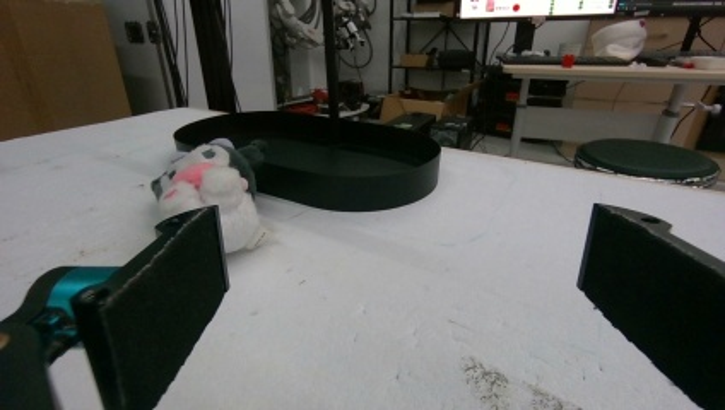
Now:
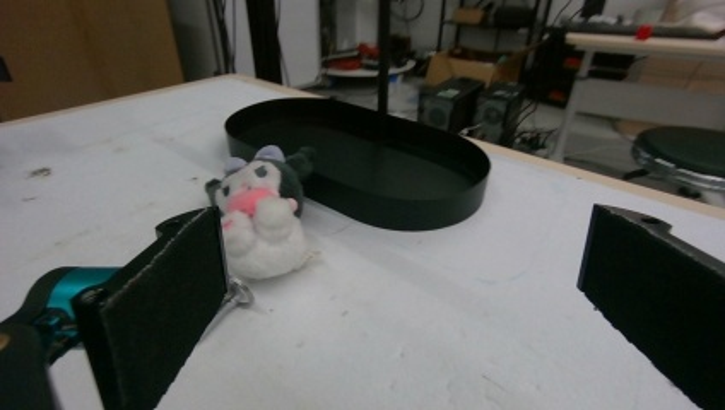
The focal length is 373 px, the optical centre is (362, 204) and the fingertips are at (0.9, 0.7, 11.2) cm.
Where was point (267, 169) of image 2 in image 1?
[215, 151]
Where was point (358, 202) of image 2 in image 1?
[313, 190]
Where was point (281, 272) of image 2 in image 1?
[232, 247]
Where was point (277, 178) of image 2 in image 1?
[226, 159]
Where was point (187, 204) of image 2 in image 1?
[133, 206]
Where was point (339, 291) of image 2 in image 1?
[296, 264]
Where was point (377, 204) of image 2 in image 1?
[332, 188]
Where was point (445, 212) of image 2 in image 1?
[402, 190]
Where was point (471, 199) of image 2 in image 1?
[424, 175]
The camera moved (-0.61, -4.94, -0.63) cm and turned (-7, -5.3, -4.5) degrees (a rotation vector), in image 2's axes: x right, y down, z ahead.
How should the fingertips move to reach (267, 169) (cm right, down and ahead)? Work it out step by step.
In image 1: (215, 151)
Lens distortion: small
With the camera's turn undone = (215, 151) rotated by (7, 5.3, 4.5) degrees = (257, 96)
Parallax in y = 96 − 169 = -73 px
Pixels from centre = 96 − 204 = -108 px
Depth = (focal length × move down − pixels from centre × move ahead) ÷ parallax = (373 × (-4.94) − (-108) × (-0.63)) ÷ (-73) = (-1842.62 − 68.04) ÷ (-73) = -1910.66 ÷ (-73) = 26.2 cm
Right of the camera = (x − centre x) × depth ÷ focal length = (267 − 362) × 26.2 ÷ 373 = -6.7 cm
Down from the camera = (y − centre y) × depth ÷ focal length = (169 − 204) × 26.2 ÷ 373 = -2.5 cm
Offset = (right, down, depth) − fingertips = (-6.7, -2.5, 26.2) − (0.9, 0.7, 11.2) = (-7.6, -3.2, 15.0) cm
Would closing now pinch that exact spot? no
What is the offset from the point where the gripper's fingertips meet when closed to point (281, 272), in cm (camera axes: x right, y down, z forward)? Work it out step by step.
In image 1: (232, 247)
Lens distortion: small
With the camera's turn undone = (232, 247) rotated by (7, 5.3, 4.5) degrees = (269, 192)
Parallax in y = 192 − 272 = -80 px
Pixels from centre = 192 − 204 = -12 px
Depth = (focal length × move down − pixels from centre × move ahead) ÷ parallax = (373 × (-4.94) − (-12) × (-0.63)) ÷ (-80) = (-1842.62 − 7.56) ÷ (-80) = -1850.18 ÷ (-80) = 23.1 cm
Right of the camera = (x − centre x) × depth ÷ focal length = (281 − 362) × 23.1 ÷ 373 = -5.0 cm
Down from the camera = (y − centre y) × depth ÷ focal length = (272 − 204) × 23.1 ÷ 373 = 4.2 cm
Offset = (right, down, depth) − fingertips = (-5.0, 4.2, 23.1) − (0.9, 0.7, 11.2) = (-5.9, 3.5, 11.9) cm
Would closing now pinch that exact spot? no
